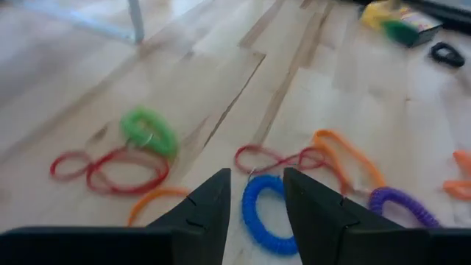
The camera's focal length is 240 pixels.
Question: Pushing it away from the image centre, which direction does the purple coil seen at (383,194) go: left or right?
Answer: right

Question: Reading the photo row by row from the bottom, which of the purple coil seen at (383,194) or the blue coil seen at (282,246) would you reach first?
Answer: the blue coil

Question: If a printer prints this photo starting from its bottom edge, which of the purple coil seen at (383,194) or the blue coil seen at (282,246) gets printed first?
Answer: the blue coil

